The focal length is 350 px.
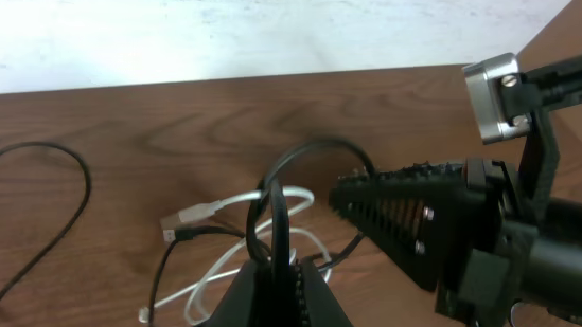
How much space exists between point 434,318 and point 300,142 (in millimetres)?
297

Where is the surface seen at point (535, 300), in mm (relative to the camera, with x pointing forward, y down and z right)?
(174, 68, 122)

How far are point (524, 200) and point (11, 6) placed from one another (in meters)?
0.48

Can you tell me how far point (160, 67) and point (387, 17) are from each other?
0.37m

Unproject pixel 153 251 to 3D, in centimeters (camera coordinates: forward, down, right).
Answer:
(38.0, 9.8, -15.4)

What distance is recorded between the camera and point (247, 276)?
82 millimetres

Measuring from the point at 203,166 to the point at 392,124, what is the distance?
34.7cm

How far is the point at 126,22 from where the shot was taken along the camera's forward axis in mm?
407

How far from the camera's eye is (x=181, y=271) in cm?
37.9

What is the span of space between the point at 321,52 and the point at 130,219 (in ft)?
1.31

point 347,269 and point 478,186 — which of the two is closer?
point 478,186

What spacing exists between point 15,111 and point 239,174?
0.29 metres

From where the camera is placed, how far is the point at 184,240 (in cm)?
39.7

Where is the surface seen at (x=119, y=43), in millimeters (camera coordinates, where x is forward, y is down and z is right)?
(428, -153, -219)

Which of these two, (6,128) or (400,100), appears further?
(400,100)

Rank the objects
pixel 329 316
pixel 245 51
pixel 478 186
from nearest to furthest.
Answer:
pixel 329 316 < pixel 478 186 < pixel 245 51

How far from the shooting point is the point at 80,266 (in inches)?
13.78

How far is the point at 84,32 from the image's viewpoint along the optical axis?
397mm

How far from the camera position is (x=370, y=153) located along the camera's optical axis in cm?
56.2

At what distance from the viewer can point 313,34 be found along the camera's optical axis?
0.54 metres

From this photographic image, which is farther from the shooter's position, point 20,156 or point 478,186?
point 20,156

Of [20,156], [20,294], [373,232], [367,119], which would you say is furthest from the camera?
[367,119]

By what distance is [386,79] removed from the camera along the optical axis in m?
0.68
